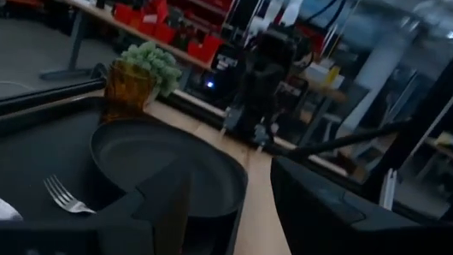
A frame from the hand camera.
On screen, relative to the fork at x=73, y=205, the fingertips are higher.
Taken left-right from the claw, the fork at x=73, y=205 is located 6.7 inches to the left.
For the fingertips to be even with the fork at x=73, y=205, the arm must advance 6.7 inches.
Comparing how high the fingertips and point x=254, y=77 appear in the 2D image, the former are lower.
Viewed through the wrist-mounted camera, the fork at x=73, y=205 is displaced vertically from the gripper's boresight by 5.7 inches down.
